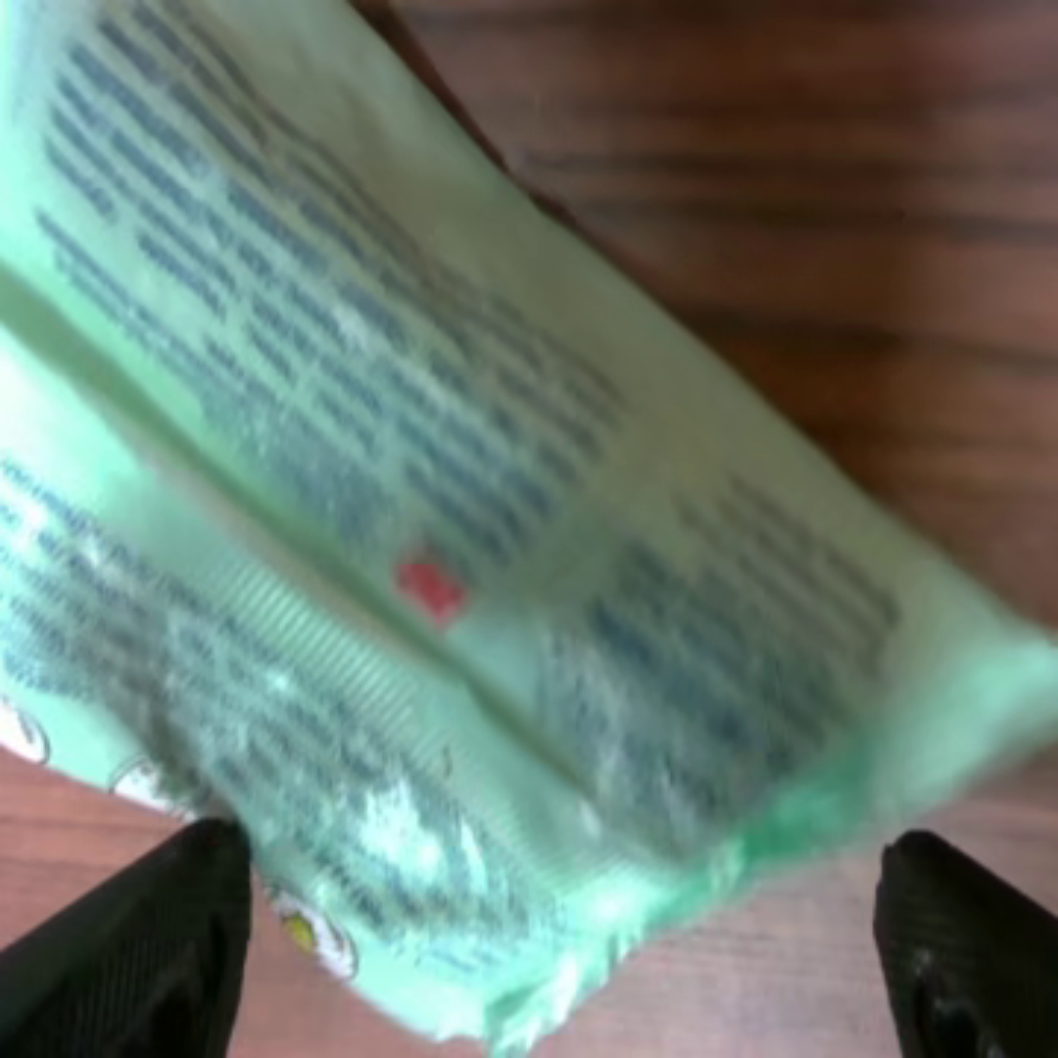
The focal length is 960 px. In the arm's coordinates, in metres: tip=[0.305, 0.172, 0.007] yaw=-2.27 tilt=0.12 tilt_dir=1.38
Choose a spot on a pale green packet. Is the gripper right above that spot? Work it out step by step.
Pale green packet: pixel (168, 424)
Going straight down, the gripper lands at: (570, 841)
Error right in the image ≈ -0.039 m
Error up in the image ≈ 0.042 m
Image right, in the arm's axes = (cos(yaw), sin(yaw)) = (cos(-2.27), sin(-2.27)) = (-0.644, -0.765)
Image up, in the arm's axes = (-sin(yaw), cos(yaw)) = (0.765, -0.644)
Move = error right * image right + error up * image up = -0.039 * (-0.644, -0.765) + 0.042 * (0.765, -0.644) = (0.057, 0.003) m
Goal = tip + move = (0.305, 0.172) + (0.057, 0.003) = (0.362, 0.175) m
Length of the move = sqrt(0.057^2 + 0.003^2) = 0.057 m
Lined up (within 0.02 m)? 0.057 >= 0.02, so no
